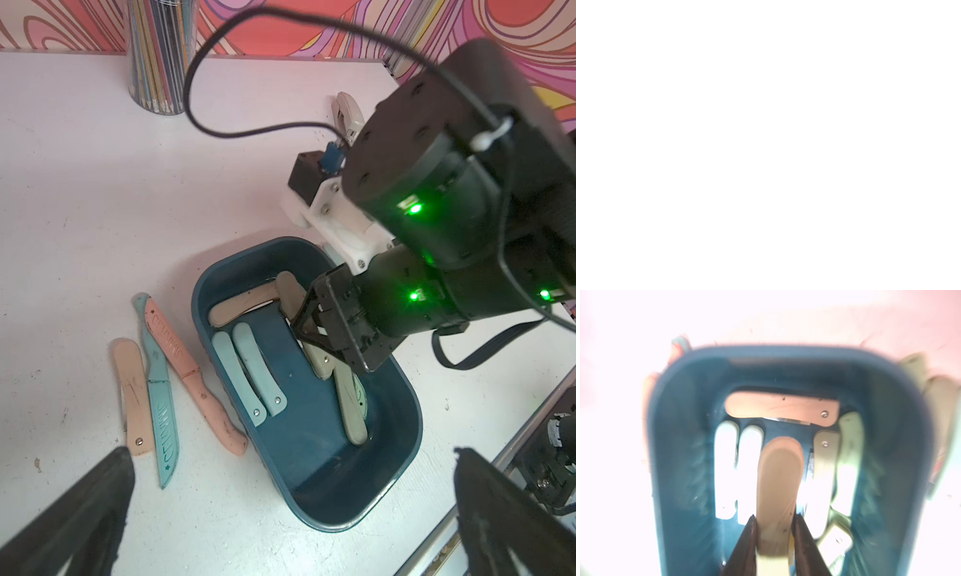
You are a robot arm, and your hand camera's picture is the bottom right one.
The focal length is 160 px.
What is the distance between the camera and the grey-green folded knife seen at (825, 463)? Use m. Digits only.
0.143
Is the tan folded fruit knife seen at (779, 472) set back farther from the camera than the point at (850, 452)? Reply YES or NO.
NO.
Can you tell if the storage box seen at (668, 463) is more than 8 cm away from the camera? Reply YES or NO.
YES.
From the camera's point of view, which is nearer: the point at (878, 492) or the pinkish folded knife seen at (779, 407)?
point at (878, 492)
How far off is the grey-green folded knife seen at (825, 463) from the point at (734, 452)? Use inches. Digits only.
3.5
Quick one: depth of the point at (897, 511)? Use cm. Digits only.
9.4
